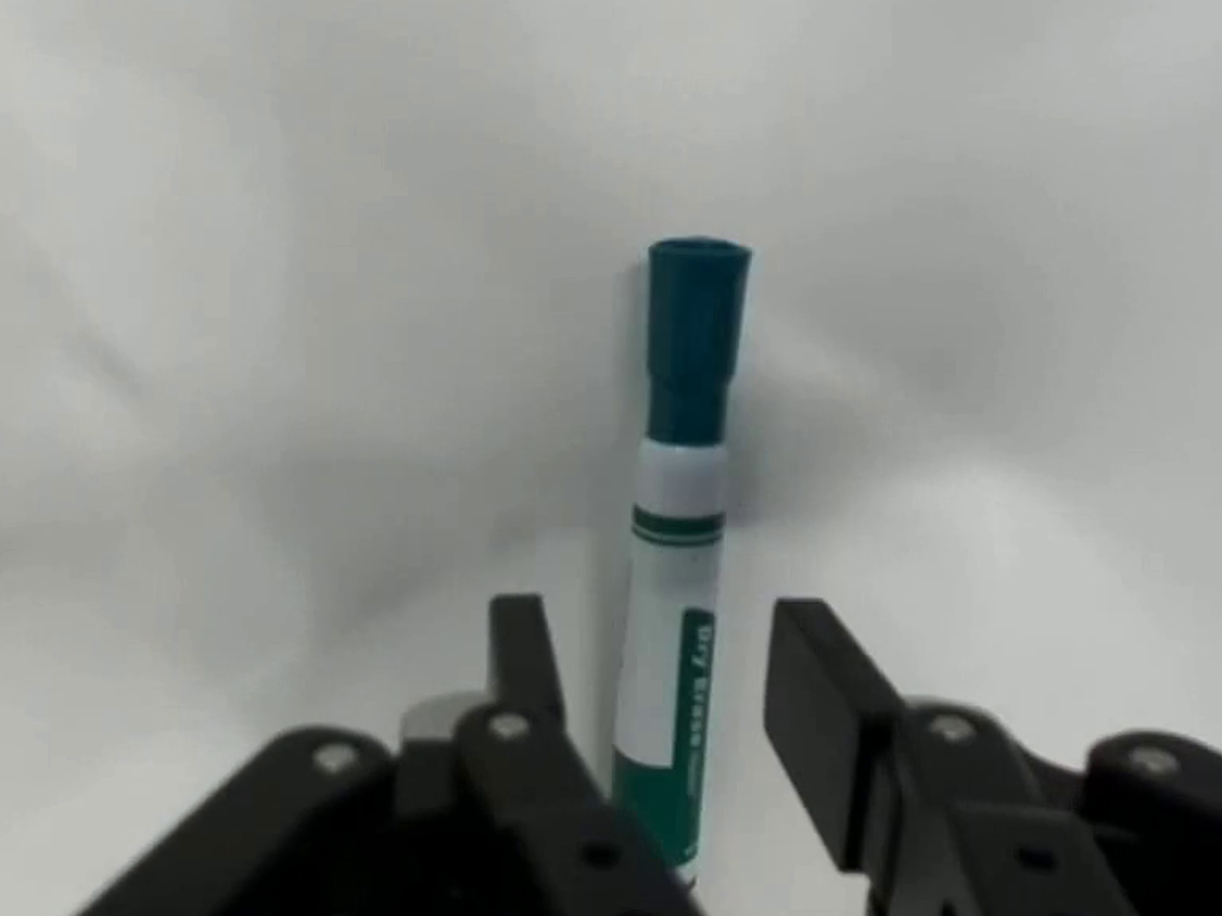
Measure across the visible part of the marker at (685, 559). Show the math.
Physical size: about 1.7 cm
Edges: (632, 555), (720, 562)
Size in pixels = sqrt((720 - 632)^2 + (562 - 555)^2) = 88 px
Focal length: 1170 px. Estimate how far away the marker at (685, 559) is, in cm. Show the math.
Depth = focal length * physical size / size in pixels = 1170 * 1.7 / 88 = 22.6 cm
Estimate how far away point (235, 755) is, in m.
0.266
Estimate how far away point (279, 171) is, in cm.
23.3
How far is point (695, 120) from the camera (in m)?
0.220
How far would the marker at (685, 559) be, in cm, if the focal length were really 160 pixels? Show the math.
Depth = focal length * physical size / size in pixels = 160 * 1.7 / 88 = 3.1 cm
